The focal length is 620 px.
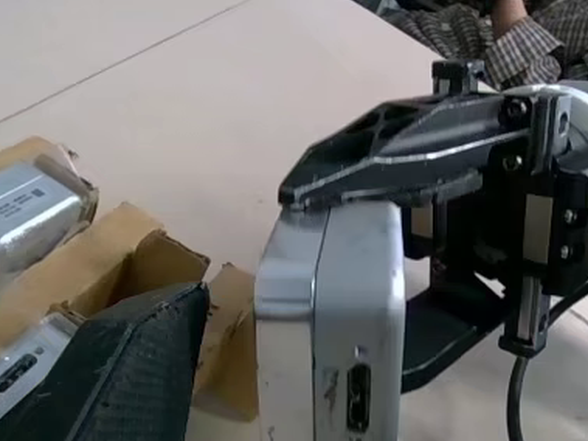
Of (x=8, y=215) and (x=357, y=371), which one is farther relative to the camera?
(x=8, y=215)

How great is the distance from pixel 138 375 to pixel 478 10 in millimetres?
1044

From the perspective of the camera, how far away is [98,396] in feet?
0.22

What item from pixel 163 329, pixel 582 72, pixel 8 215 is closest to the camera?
pixel 163 329

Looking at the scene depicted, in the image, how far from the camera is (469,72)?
152mm

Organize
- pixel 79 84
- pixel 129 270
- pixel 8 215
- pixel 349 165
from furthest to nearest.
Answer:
pixel 79 84, pixel 129 270, pixel 8 215, pixel 349 165

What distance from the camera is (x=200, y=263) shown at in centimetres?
21.7

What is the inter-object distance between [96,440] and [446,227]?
4.94 inches

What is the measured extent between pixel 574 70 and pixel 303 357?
0.92 metres

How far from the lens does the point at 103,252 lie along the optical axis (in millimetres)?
208

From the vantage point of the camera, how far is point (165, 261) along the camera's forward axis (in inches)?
8.65

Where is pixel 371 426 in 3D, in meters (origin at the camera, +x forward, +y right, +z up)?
(0.093, 0.012, -0.032)

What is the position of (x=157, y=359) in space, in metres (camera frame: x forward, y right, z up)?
(0.083, -0.018, -0.019)

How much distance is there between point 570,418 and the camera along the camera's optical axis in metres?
0.30

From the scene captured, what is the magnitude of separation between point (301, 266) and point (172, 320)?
2.0 centimetres

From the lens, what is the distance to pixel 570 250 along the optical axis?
0.15 m

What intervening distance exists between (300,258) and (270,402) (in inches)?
0.89

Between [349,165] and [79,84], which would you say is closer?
[349,165]

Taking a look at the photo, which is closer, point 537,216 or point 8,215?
point 537,216

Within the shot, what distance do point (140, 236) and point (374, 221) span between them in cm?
13.6

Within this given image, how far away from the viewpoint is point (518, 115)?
144 millimetres

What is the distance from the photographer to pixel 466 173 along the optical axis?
0.13 meters

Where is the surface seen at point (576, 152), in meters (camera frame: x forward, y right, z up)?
(0.147, 0.070, 0.017)
